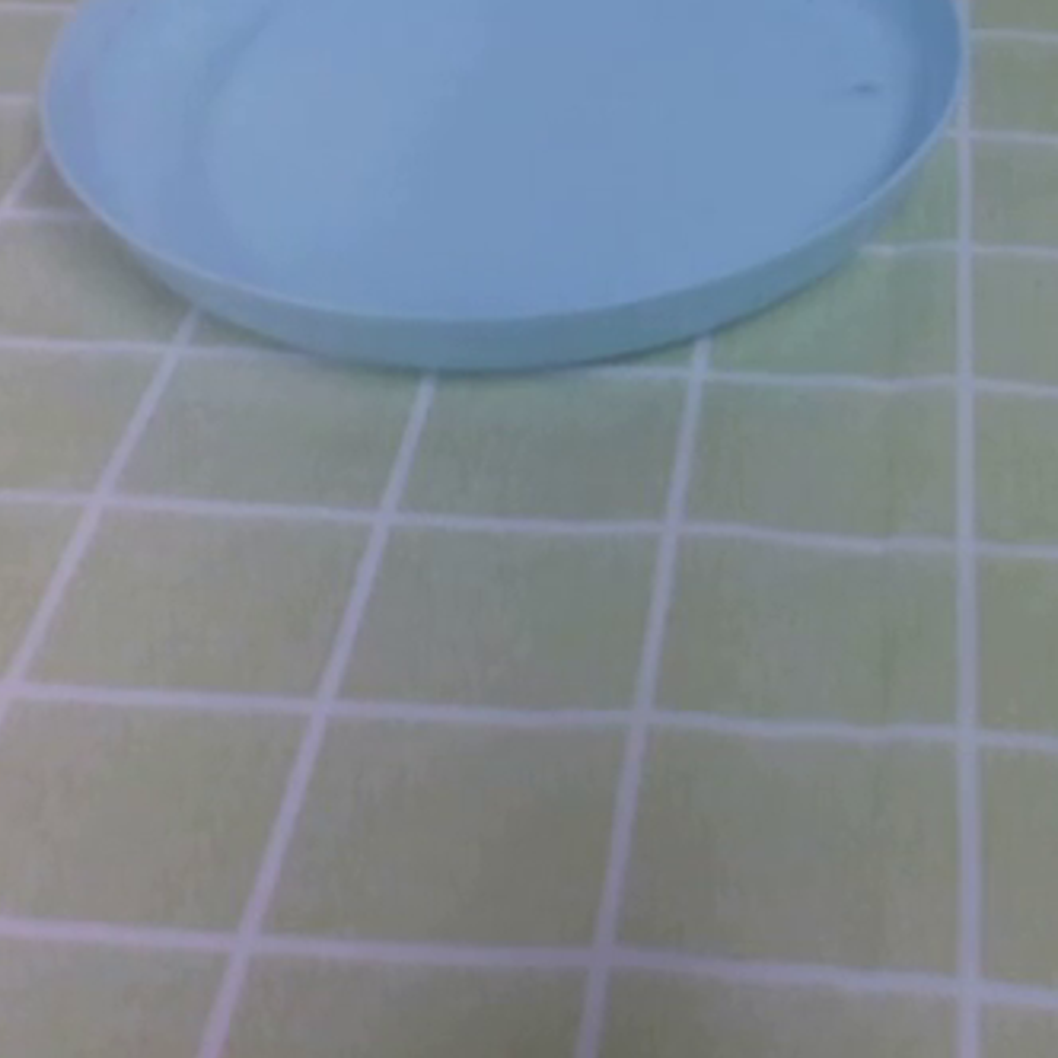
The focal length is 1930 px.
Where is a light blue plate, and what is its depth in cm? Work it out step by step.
Location: (501, 81)
Edge pixels: (43, 105), (954, 105)
Apparent size = 954 - 43 = 911 px
True size ≈ 18.9 cm
Depth = focal length × true size / apparent size = 1930 × 18.9 / 911 = 40.0 cm
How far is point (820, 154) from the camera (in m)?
0.410
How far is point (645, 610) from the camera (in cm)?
31.5
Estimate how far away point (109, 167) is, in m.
0.396
